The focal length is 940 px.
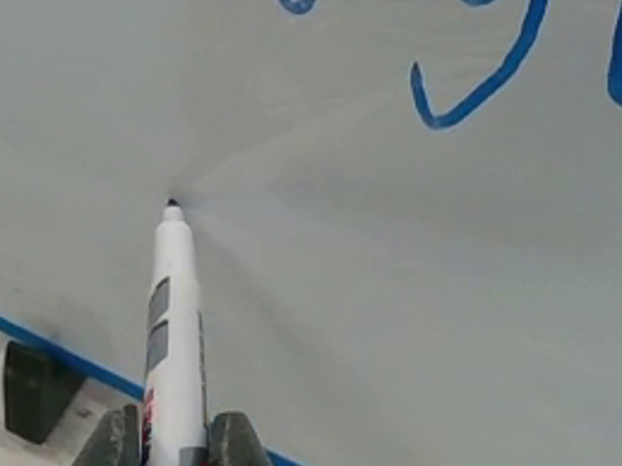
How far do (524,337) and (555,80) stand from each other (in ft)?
0.17

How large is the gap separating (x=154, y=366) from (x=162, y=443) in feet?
0.07

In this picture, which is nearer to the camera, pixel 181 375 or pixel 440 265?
pixel 181 375

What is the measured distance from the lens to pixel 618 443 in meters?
0.18

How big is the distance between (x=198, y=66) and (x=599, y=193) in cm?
7.4

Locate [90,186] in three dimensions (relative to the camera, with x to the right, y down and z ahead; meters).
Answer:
(-0.051, -0.011, 0.213)

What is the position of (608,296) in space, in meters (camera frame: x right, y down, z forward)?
(0.049, 0.011, 0.162)

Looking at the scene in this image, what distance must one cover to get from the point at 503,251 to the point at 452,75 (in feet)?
0.11

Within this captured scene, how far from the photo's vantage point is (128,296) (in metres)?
0.23

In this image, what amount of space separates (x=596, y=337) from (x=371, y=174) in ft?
0.16

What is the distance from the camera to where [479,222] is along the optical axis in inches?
6.52

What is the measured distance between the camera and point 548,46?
14.2cm

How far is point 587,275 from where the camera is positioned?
0.16 m

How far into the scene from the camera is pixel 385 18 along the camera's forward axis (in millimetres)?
152

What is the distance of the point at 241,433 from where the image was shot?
0.455ft

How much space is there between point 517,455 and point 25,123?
130mm

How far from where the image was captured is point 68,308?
0.25 metres

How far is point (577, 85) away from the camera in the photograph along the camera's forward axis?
0.14 metres

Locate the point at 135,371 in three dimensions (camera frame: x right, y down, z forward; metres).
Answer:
(-0.047, 0.037, 0.249)
